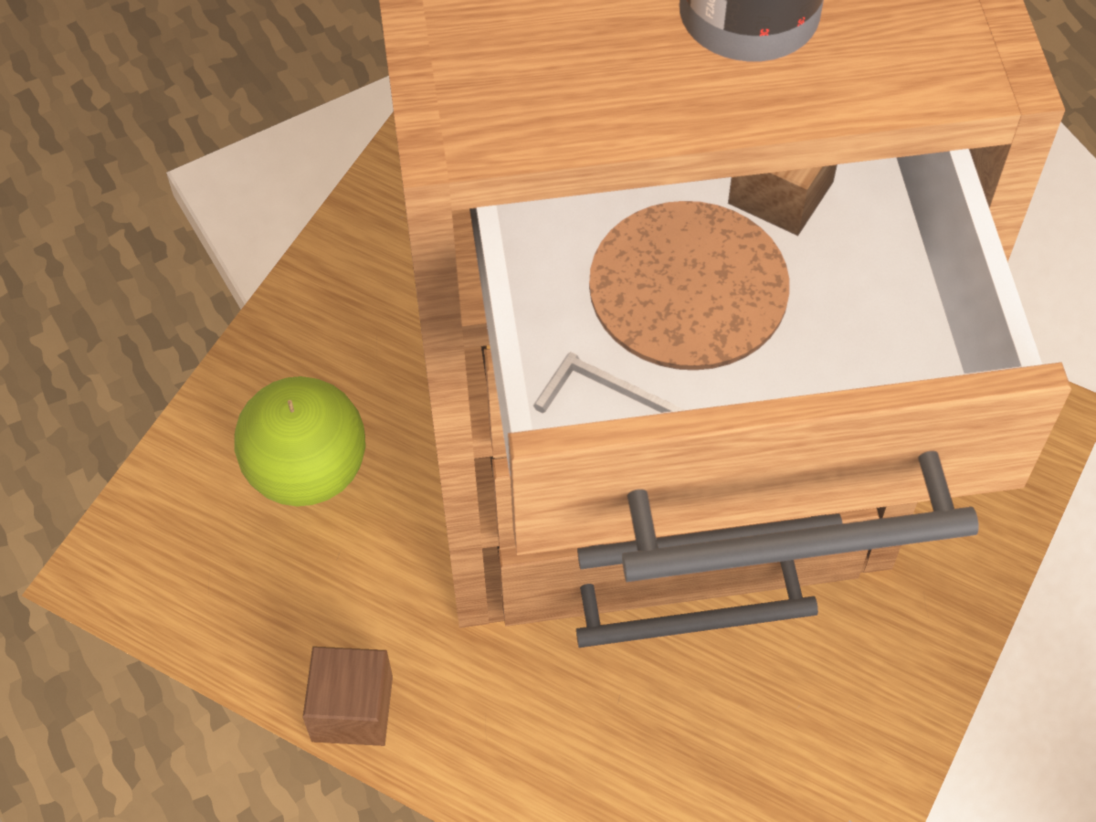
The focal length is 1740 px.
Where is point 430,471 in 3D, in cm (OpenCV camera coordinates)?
(-7.3, 3.8, 108.3)

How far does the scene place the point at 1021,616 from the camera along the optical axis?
1.031m

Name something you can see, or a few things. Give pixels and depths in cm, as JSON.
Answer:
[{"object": "hex key", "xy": [601, 378], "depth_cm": 73.3}]

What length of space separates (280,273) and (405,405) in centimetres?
13.5

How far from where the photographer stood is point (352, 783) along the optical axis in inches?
66.88

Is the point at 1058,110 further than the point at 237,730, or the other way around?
the point at 237,730

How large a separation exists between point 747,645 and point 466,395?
0.996 ft

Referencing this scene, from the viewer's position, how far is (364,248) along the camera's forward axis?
1171 mm

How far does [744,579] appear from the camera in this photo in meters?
1.000

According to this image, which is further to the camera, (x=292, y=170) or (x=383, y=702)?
(x=292, y=170)

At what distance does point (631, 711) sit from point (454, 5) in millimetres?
452

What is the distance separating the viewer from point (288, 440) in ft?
3.331

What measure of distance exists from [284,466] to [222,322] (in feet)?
3.252

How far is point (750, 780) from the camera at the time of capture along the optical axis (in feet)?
3.217

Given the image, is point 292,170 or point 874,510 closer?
point 874,510

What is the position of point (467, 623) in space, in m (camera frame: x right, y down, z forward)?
(-0.048, 0.125, 1.025)

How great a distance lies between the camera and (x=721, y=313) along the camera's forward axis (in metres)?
0.751

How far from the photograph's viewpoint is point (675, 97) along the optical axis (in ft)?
2.269
